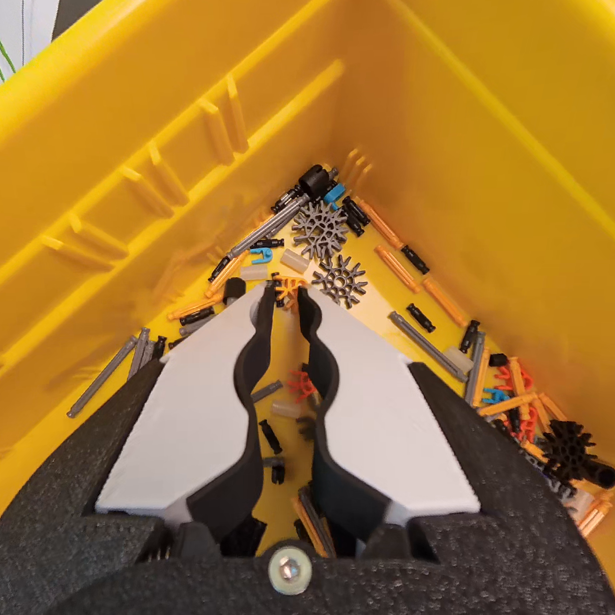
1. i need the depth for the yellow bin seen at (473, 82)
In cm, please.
The depth is 9.2 cm.
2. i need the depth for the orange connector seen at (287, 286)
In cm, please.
The depth is 15.7 cm.
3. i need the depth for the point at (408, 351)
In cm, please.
The depth is 16.0 cm.
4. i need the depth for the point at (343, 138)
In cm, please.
The depth is 14.5 cm.
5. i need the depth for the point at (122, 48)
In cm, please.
The depth is 6.4 cm.
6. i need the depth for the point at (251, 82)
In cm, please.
The depth is 9.4 cm.
